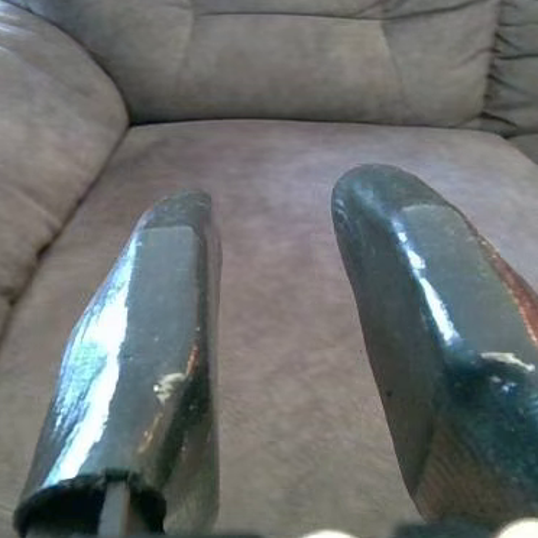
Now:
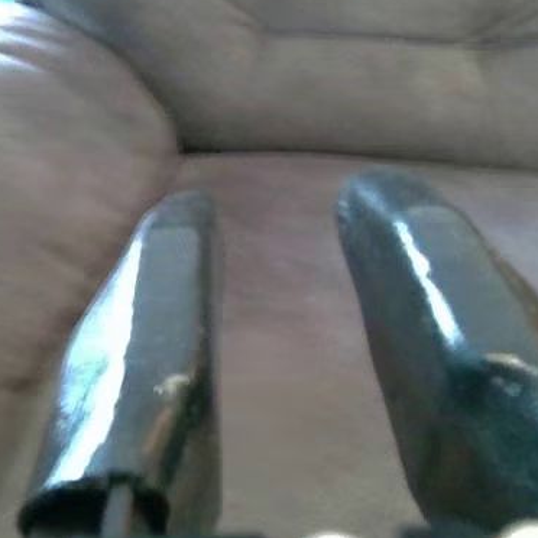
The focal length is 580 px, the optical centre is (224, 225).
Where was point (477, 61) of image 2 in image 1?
[383, 31]
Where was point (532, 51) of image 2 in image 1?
[428, 21]
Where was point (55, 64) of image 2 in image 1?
[16, 43]
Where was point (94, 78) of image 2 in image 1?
[51, 56]
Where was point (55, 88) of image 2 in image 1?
[17, 64]
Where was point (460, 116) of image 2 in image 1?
[371, 79]
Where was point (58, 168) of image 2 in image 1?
[26, 128]
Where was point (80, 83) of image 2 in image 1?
[38, 59]
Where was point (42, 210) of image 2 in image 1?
[16, 160]
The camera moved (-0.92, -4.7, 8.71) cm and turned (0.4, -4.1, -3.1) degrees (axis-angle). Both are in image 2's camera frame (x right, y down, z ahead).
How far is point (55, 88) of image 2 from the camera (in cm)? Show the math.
Same point in image 1: (17, 64)
Lens distortion: small
Corrected for the turn = (17, 64) rotated by (-0.4, 4.1, 3.1) degrees = (72, 62)
Parallax in y = 62 - 88 = -26 px
Pixels from centre = 62 - 225 = -163 px
Depth = (focal length · move down - pixels from centre · move ahead) / parallax = (580 · (-4.7) - (-163) · 8.71) / (-26) = (-2726 - (-1419.73)) / (-26) = -1306.27 / (-26) = 50.2 cm
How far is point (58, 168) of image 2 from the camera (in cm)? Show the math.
Same point in image 1: (26, 128)
Lens distortion: small
Corrected for the turn = (26, 128) rotated by (-0.4, 4.1, 3.1) degrees = (77, 125)
Parallax in y = 125 - 168 = -43 px
Pixels from centre = 125 - 225 = -100 px
Depth = (focal length · move down - pixels from centre · move ahead) / parallax = (580 · (-4.7) - (-100) · 8.71) / (-43) = (-2726 - (-871)) / (-43) = -1855 / (-43) = 43.1 cm
